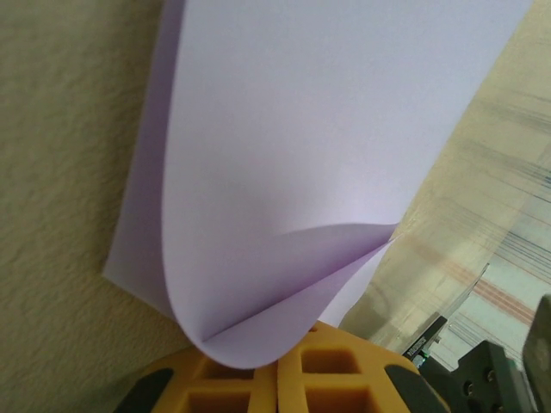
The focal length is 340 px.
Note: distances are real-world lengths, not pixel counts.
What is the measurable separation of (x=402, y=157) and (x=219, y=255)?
6.6 centimetres

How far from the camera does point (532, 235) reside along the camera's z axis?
546 millimetres

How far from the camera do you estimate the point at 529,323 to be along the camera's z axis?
579 millimetres

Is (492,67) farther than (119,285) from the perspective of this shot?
Yes

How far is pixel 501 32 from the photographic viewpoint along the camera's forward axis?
0.331 feet

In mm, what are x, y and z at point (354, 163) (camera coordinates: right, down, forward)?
(20, -10, 81)

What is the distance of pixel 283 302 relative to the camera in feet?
0.284

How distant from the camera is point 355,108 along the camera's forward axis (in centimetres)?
6.9

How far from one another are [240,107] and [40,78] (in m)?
0.024

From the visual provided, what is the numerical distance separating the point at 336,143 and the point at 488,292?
0.689m

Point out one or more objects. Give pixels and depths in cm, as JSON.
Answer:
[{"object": "beige table", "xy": [52, 172], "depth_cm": 3.6}]

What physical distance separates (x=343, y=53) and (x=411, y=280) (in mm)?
172

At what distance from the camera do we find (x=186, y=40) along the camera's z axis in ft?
0.124

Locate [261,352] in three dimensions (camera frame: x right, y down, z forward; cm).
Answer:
(-0.2, 2.7, 6.2)

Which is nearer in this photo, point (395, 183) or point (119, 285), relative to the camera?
point (119, 285)

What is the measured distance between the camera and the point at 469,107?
11.5 cm

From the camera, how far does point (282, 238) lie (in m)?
0.075

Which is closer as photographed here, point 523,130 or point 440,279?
point 523,130
